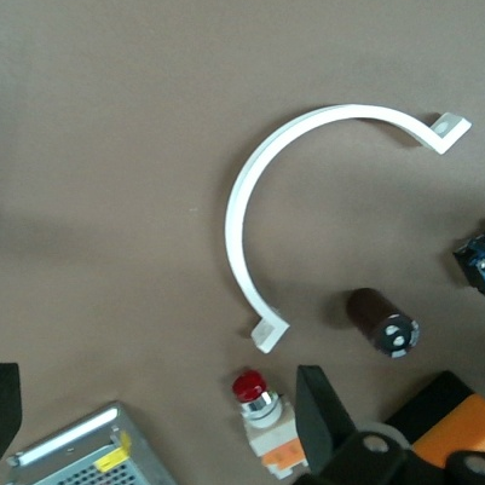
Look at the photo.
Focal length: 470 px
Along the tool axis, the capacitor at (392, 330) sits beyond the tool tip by 13.0 centimetres.
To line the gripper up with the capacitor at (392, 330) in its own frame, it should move 14.0 centimetres right and 2.3 centimetres down.
